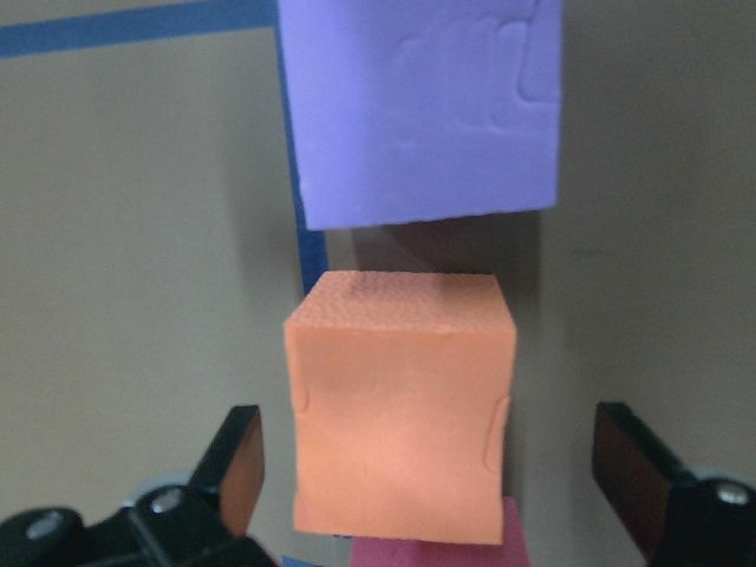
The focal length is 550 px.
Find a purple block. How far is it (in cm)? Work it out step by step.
Position in the image: (423, 100)
Edge pixels: (292, 114), (559, 114)
Apparent size = 559 - 292 = 267 px
Real size ≈ 5.1 cm
Distance from the camera = focal length × real size / apparent size = 550 × 5.1 / 267 = 10.5 cm
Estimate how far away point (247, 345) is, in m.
0.207
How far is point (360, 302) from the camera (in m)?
0.148
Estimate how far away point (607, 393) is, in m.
0.199
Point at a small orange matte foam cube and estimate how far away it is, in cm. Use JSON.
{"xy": [403, 357], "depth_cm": 13.1}
